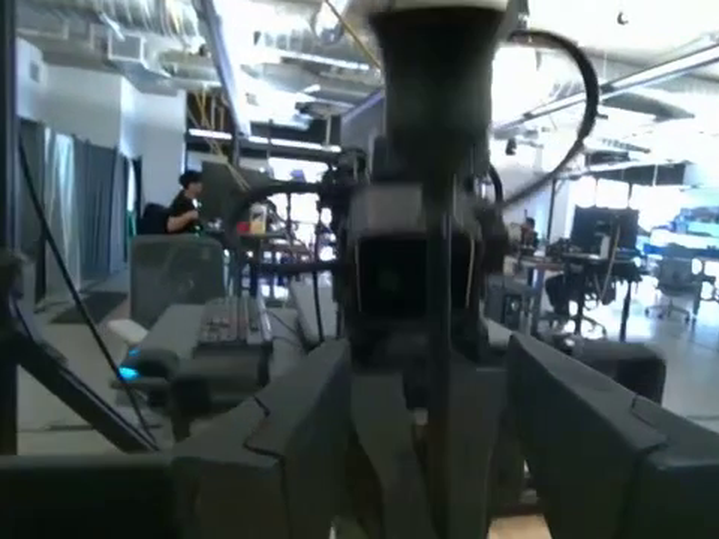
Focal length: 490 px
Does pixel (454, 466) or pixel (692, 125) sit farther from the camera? pixel (692, 125)
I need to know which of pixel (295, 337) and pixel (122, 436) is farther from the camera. pixel (295, 337)
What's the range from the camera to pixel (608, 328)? 15.4 ft
